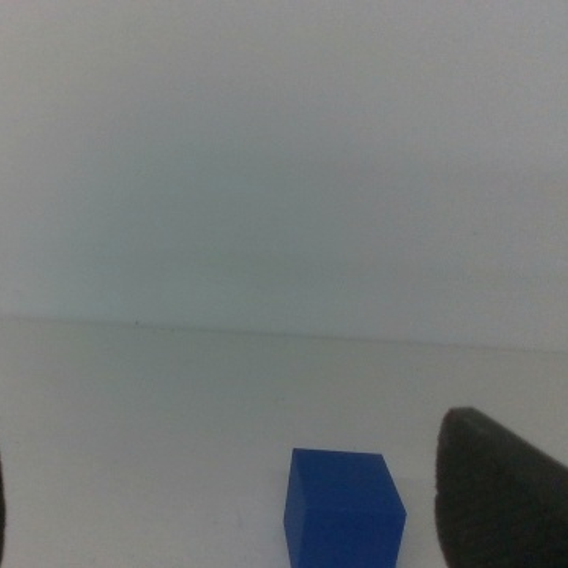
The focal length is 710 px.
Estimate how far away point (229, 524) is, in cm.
41.4
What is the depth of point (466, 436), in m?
0.106
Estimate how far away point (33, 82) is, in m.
0.573
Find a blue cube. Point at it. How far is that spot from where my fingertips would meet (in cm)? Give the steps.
Where the fingertips would meet: pixel (218, 470), depth: about 11.9 cm
Blue cube: pixel (344, 515), depth: about 35.0 cm
Forward = object depth - fingertip depth = 35.0 - 11.9 = 23.1 cm
Right of the fingertips: about 6.9 cm
Down from the fingertips: about 8.2 cm
Straight-line distance = sqrt(forward^2 + right^2 + down^2) = sqrt(23.1^2 + 6.9^2 + 8.2^2) = 25.5 cm
